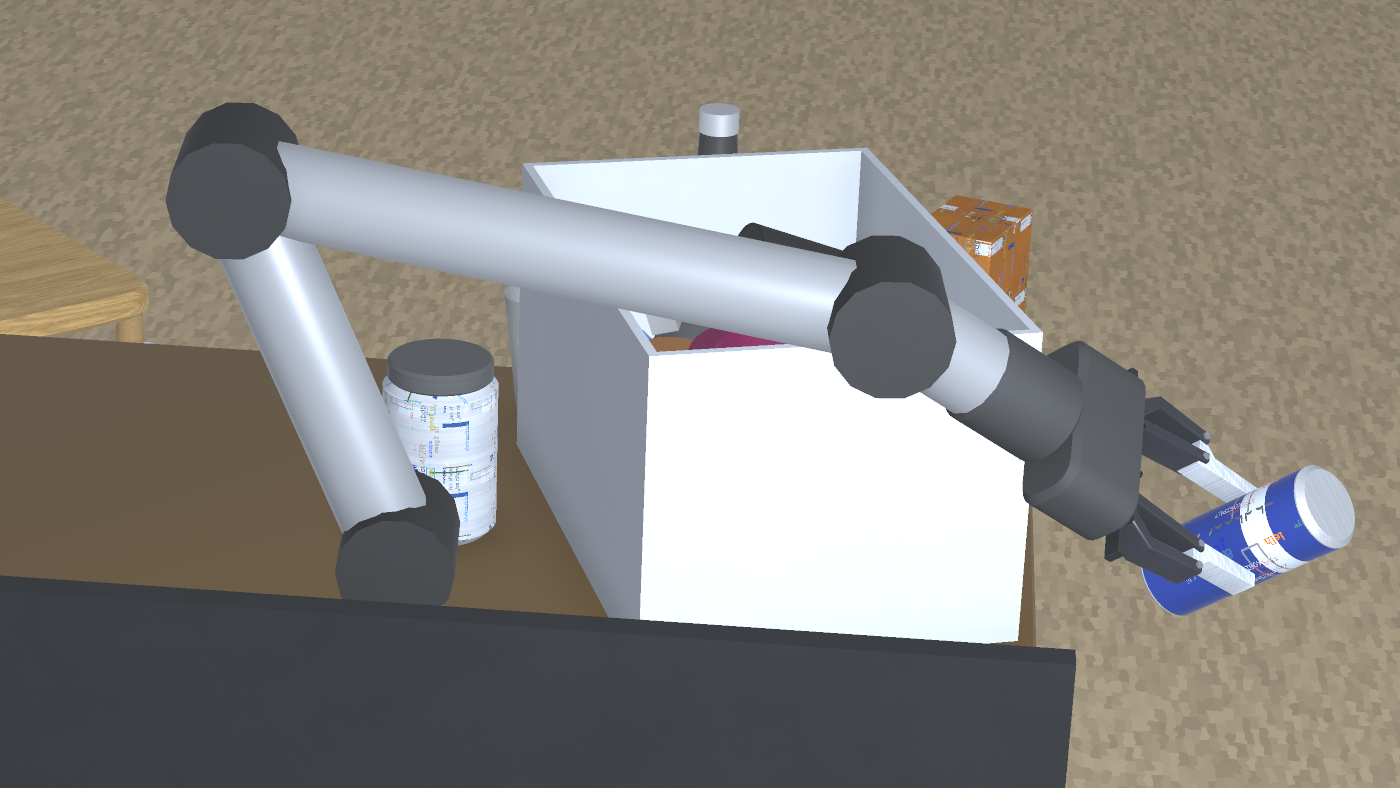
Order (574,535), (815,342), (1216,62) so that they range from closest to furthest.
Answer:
(815,342) → (574,535) → (1216,62)

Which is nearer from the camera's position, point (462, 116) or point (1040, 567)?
point (1040, 567)

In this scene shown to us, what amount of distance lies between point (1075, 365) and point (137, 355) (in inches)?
37.06

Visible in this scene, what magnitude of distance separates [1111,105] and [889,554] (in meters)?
3.758

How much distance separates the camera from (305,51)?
6.025 m

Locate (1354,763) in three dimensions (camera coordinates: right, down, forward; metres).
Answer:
(0.706, 0.399, 3.733)

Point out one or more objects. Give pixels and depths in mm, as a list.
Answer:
- jar (449, 422): 2360 mm

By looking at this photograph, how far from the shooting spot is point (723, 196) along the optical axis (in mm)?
2534

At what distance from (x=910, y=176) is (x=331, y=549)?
3216 mm

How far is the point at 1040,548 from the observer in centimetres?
421.8

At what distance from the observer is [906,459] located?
7.304 ft

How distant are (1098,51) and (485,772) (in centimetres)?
433.3

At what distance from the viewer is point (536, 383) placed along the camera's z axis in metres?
2.490

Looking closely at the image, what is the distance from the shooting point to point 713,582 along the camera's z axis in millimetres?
2224

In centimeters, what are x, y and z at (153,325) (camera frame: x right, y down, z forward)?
(-75.7, -9.5, 479.1)

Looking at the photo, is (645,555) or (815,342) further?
(645,555)

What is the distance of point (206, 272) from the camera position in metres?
4.992

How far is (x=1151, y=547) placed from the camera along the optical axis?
203.3cm
